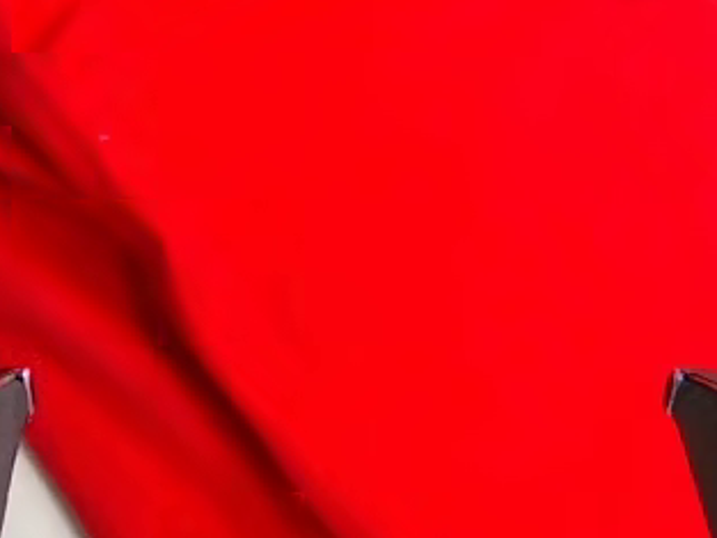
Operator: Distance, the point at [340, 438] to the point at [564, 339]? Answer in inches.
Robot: 2.4 in.
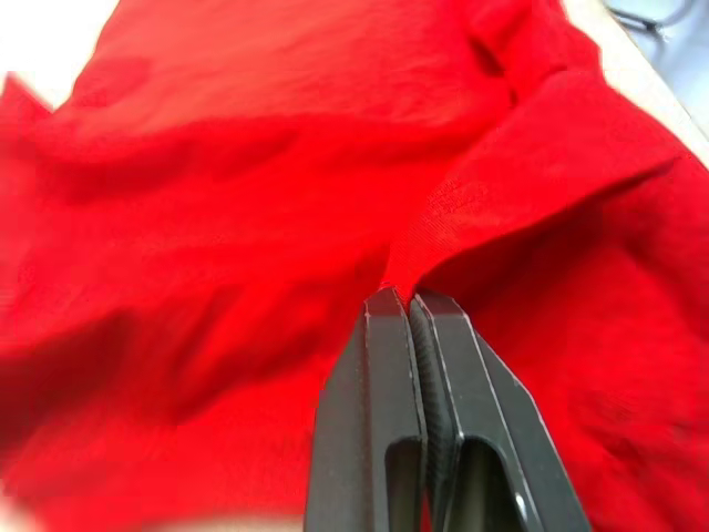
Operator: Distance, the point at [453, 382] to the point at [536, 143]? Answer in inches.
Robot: 3.1 in.
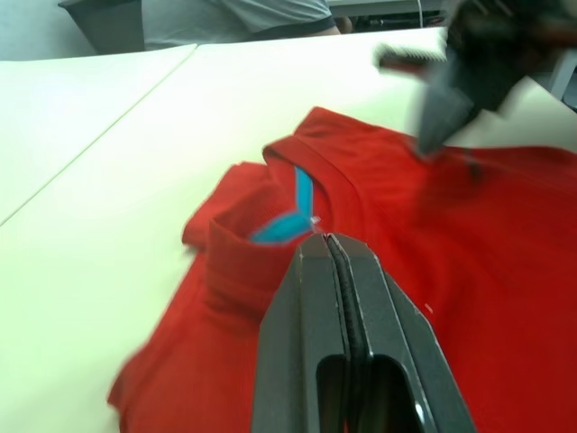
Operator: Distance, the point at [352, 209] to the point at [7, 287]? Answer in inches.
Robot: 7.6 in.
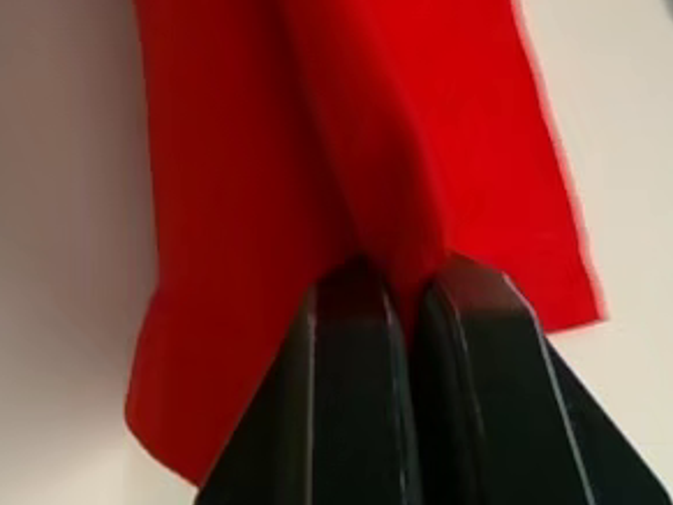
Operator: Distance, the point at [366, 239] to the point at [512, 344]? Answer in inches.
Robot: 0.8 in.
